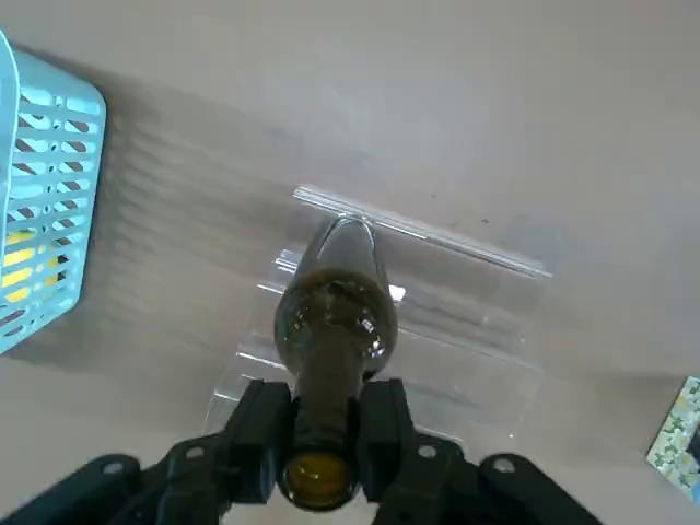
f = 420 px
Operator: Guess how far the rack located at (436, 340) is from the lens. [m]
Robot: 0.492 m
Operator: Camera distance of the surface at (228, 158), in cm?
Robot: 44.7 cm
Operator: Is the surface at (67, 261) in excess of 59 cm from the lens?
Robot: no
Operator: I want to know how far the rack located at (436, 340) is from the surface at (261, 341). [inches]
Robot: 8.0 in
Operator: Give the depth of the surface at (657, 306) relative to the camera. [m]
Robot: 0.479 m
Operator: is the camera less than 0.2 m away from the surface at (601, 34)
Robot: no
